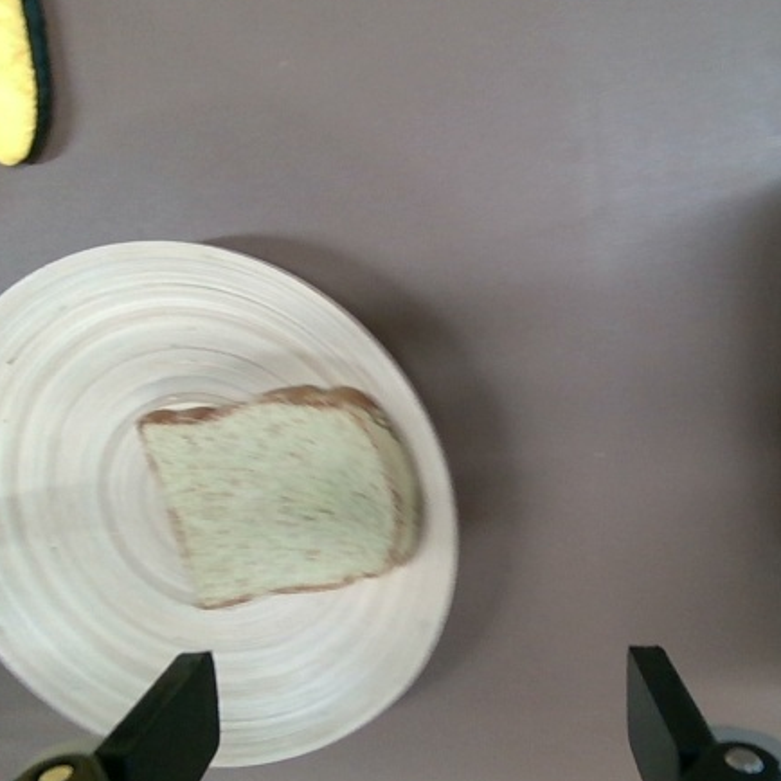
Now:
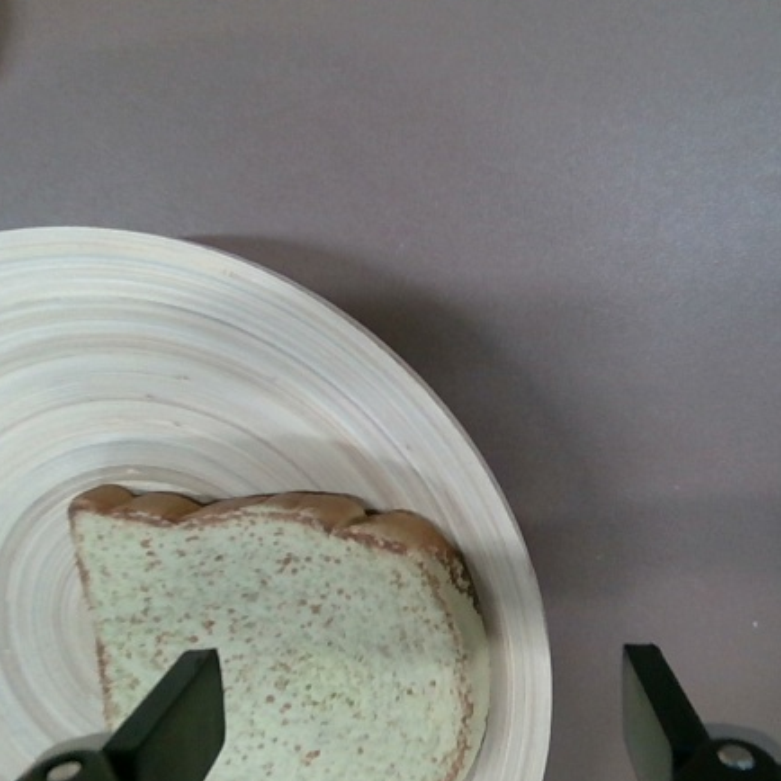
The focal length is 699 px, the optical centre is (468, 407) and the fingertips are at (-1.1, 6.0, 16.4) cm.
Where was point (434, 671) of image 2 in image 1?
[373, 478]
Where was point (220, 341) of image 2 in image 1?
[210, 300]
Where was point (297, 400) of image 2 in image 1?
[264, 329]
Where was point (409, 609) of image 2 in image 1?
[350, 442]
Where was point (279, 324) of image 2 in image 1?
[243, 283]
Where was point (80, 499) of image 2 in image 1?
[142, 418]
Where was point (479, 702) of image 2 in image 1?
[404, 493]
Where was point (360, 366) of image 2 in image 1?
[297, 300]
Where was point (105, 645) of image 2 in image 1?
[175, 510]
